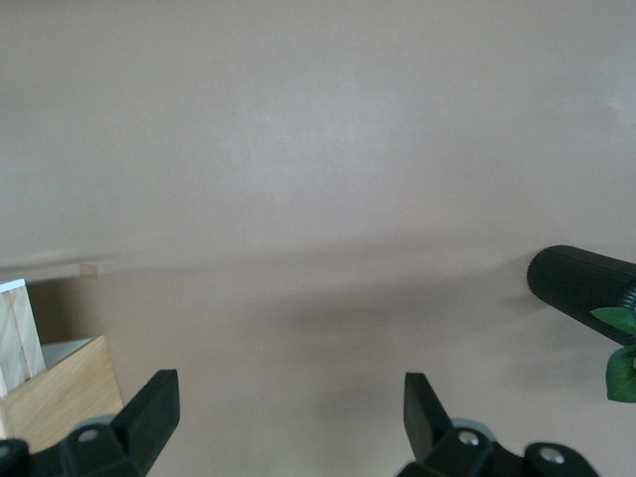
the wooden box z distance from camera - 54.9 cm
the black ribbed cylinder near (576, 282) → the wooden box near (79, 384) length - 70.1 cm
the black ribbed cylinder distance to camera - 49.6 cm
